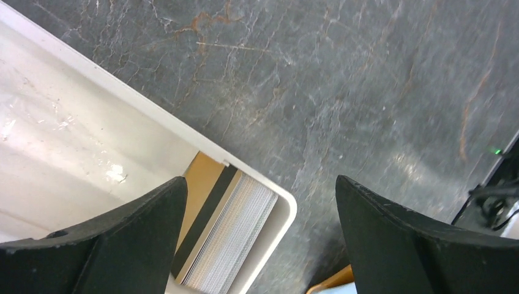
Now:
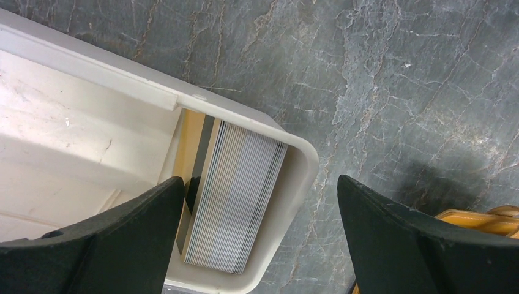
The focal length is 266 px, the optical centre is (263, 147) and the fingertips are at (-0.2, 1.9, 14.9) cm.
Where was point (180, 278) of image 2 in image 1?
out of view
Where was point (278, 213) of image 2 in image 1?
[262, 246]
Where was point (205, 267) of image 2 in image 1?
[198, 289]
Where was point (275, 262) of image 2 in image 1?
out of view
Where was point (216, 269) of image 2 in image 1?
[206, 290]
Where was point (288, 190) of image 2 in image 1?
[270, 231]
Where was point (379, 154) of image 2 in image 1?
[318, 215]
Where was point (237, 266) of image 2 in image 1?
[223, 288]
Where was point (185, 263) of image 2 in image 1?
[182, 284]
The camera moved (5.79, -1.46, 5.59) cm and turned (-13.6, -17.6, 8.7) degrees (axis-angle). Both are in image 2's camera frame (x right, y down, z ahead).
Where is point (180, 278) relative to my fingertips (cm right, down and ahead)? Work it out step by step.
Match in image 1: out of view, so can't triangulate
Depth ≈ 13.8 cm
Right of the camera = (x - centre x) * depth / focal length = (180 - 263) * 13.8 / 266 = -4.3 cm
Down from the camera = (y - centre y) * depth / focal length = (278 - 147) * 13.8 / 266 = 6.8 cm
Offset = (right, down, depth) - fingertips = (-4.3, 6.8, 13.8) - (-0.2, 1.9, 14.9) = (-4.1, 4.9, -1.1) cm
If I closed now, would that point be between the fingertips? no
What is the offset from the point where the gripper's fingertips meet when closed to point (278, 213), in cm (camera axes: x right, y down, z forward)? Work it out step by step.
Match in image 1: (262, 246)
Lens distortion: small
Without the rotation = (262, 246) rotated by (13.6, 17.6, -8.7) degrees = (354, 175)
Disparity in x = 354 - 278 = 76 px
Pixels from centre = 354 - 263 = 91 px
Depth = (focal length * move right - pixels from centre * move ahead) / disparity = (266 * 5.79 - 91 * 5.59) / 76 = (1540.14 - 508.69) / 76 = 1031.45 / 76 = 13.6 cm
Right of the camera = (x - centre x) * depth / focal length = (278 - 263) * 13.6 / 266 = 0.8 cm
Down from the camera = (y - centre y) * depth / focal length = (213 - 147) * 13.6 / 266 = 3.4 cm
Offset = (right, down, depth) - fingertips = (0.8, 3.4, 13.6) - (-0.2, 1.9, 14.9) = (1.0, 1.5, -1.3) cm
If I closed now, would that point be between the fingertips? yes
